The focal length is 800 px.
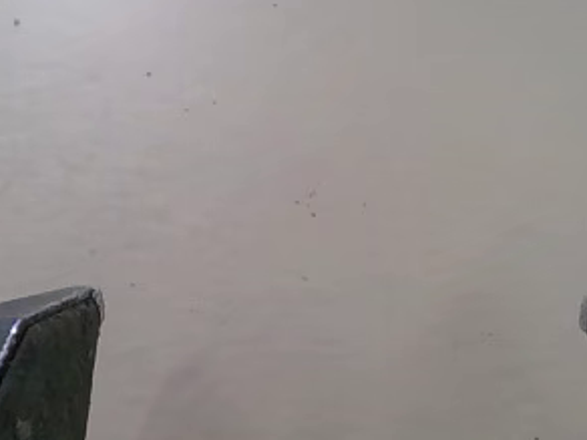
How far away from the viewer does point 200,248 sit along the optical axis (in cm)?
15.0

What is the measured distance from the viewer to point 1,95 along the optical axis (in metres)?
0.178

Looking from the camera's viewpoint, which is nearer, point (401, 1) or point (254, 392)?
point (254, 392)

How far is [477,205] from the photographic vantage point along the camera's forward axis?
0.154m

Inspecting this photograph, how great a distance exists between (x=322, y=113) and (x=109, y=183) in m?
0.048

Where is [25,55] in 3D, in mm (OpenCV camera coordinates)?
(-62, -38, 188)

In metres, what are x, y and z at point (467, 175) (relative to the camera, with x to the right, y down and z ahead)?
(0.035, -0.009, 0.160)

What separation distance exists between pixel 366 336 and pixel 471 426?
0.080 ft

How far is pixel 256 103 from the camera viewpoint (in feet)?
0.577

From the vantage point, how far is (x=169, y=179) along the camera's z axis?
0.162m

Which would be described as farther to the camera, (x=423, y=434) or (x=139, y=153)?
(x=139, y=153)

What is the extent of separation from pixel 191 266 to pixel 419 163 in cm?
5.1

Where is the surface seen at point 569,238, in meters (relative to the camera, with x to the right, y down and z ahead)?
(0.051, 0.003, 0.146)

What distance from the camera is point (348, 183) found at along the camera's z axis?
0.523ft

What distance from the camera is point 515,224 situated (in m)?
0.150

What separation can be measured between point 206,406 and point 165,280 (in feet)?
0.093

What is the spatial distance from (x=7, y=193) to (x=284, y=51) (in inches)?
2.79

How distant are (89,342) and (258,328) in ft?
0.152

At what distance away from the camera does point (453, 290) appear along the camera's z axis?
140 millimetres

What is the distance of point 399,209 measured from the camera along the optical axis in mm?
154
